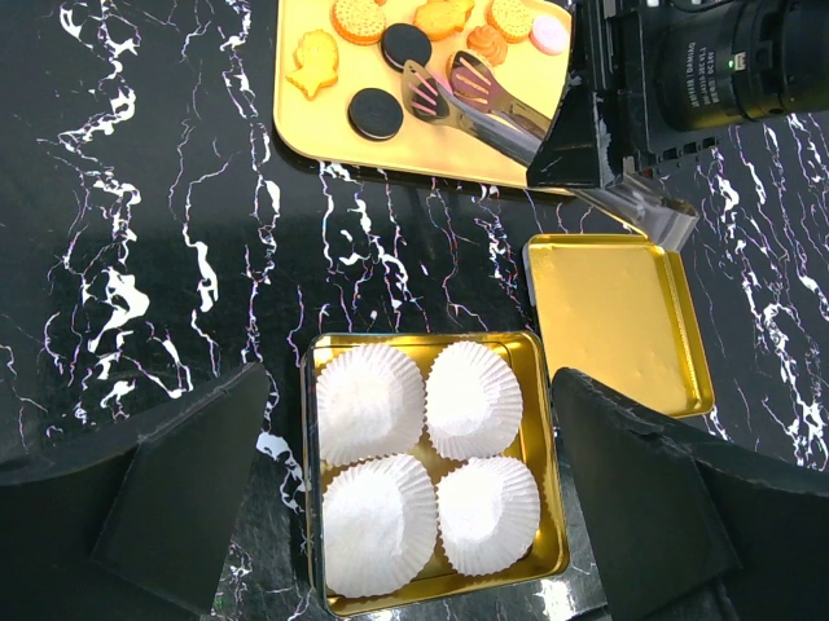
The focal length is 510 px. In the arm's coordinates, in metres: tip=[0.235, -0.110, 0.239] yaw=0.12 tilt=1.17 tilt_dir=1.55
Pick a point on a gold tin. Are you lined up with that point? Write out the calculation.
Gold tin: at (520, 348)
Spot straight below the gripper: (319, 422)
Error right in the image ≈ 0.150 m
Error up in the image ≈ 0.061 m
Image right, in the arm's axes = (cos(yaw), sin(yaw)) = (cos(0.12), sin(0.12)) = (0.993, 0.120)
Image up, in the arm's axes = (-sin(yaw), cos(yaw)) = (-0.120, 0.993)
Move = error right · image right + error up · image up = 0.150 · (0.993, 0.120) + 0.061 · (-0.120, 0.993) = (0.142, 0.079) m
Target = tip + move = (0.235, -0.110) + (0.142, 0.079) = (0.377, -0.031) m
Distance to move = √(0.142² + 0.079²) = 0.162 m
Lined up (within 0.02 m)? 0.162 ≥ 0.02, so no
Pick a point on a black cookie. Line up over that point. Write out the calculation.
Black cookie: at (404, 42)
Spot straight below the gripper: (319, 422)
Error right in the image ≈ 0.057 m
Error up in the image ≈ 0.338 m
Image right, in the arm's axes = (cos(yaw), sin(yaw)) = (cos(0.12), sin(0.12)) = (0.993, 0.120)
Image up, in the arm's axes = (-sin(yaw), cos(yaw)) = (-0.120, 0.993)
Move = error right · image right + error up · image up = 0.057 · (0.993, 0.120) + 0.338 · (-0.120, 0.993) = (0.016, 0.342) m
Target = tip + move = (0.235, -0.110) + (0.016, 0.342) = (0.251, 0.232) m
Distance to move = √(0.016² + 0.342²) = 0.342 m
Lined up already (within 0.02 m)? 0.342 ≥ 0.02, so no
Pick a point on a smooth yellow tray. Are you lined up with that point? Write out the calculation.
Smooth yellow tray: at (315, 128)
Spot straight below the gripper: (319, 422)
Error right in the image ≈ -0.014 m
Error up in the image ≈ 0.238 m
Image right, in the arm's axes = (cos(yaw), sin(yaw)) = (cos(0.12), sin(0.12)) = (0.993, 0.120)
Image up, in the arm's axes = (-sin(yaw), cos(yaw)) = (-0.120, 0.993)
Move = error right · image right + error up · image up = -0.014 · (0.993, 0.120) + 0.238 · (-0.120, 0.993) = (-0.042, 0.235) m
Target = tip + move = (0.235, -0.110) + (-0.042, 0.235) = (0.193, 0.125) m
Distance to move = √((-0.042)² + 0.235²) = 0.239 m
Lined up (within 0.02 m)? 0.239 ≥ 0.02, so no
